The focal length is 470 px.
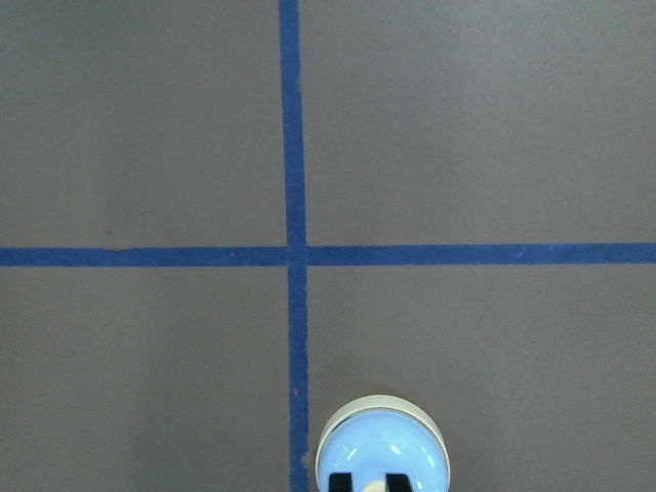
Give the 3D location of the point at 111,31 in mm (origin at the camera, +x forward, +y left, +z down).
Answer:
(241, 111, -109)

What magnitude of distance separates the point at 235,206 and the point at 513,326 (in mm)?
149

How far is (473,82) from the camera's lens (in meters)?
0.228

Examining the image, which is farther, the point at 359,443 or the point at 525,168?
the point at 525,168

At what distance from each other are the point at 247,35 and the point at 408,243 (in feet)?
0.430

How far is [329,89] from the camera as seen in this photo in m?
0.234

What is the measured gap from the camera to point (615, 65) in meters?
0.223

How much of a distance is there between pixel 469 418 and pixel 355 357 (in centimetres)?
6.3

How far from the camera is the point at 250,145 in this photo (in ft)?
0.779

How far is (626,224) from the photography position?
224 mm

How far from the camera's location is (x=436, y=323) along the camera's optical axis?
0.232m

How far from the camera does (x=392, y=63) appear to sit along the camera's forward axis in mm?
231

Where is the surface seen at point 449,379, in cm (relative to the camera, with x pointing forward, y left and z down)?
(23.2, -6.0, 6.7)

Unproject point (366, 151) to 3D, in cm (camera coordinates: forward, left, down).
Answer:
(23.3, -1.9, -4.6)

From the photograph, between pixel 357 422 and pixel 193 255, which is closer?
pixel 357 422

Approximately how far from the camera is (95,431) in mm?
247

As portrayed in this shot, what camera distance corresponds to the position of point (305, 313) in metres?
0.237

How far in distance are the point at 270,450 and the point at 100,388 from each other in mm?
94

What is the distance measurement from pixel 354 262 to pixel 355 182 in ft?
0.130

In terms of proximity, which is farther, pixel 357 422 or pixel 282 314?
pixel 282 314

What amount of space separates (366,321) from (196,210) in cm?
10.2
